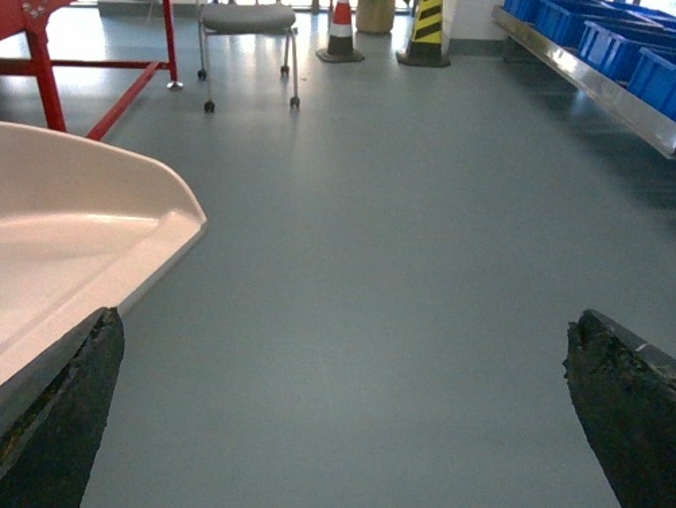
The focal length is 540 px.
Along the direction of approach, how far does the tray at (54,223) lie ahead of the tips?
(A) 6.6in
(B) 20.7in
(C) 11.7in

(A)

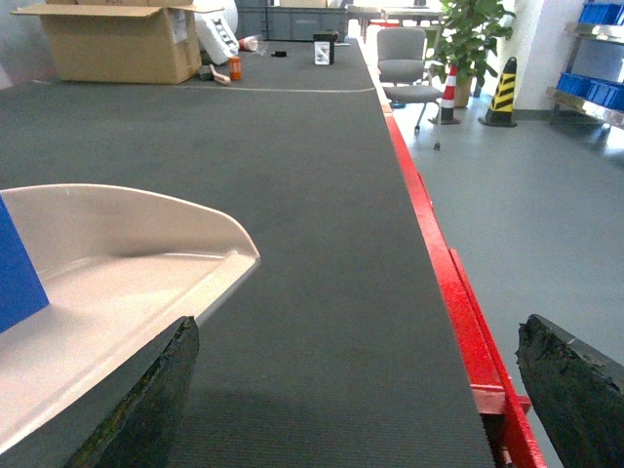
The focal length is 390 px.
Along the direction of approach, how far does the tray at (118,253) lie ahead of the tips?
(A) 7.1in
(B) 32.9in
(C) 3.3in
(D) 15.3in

(A)

